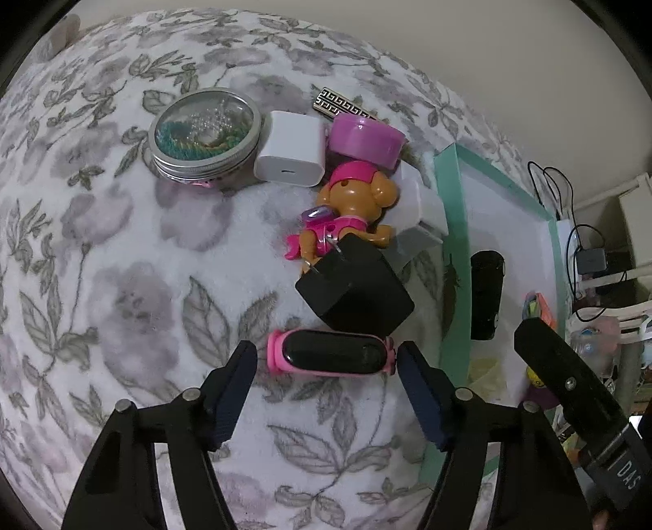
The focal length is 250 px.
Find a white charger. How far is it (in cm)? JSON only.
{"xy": [290, 155], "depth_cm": 12.8}
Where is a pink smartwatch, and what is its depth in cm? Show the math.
Location: (331, 354)
Edge pixels: (330, 376), (332, 331)
Size in pixels = sqrt((332 - 330)^2 + (376 - 331)^2) = 45 px
Actual size: about 1.9 cm
Distance = focal length * actual size / size in pixels = 250 * 1.9 / 45 = 10.6 cm
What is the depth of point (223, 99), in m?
0.12
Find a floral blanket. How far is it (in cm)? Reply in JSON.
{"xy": [134, 280], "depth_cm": 11.4}
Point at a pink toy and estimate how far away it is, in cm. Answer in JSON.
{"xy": [356, 137], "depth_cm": 13.3}
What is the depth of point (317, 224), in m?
0.13
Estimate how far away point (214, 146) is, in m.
0.11
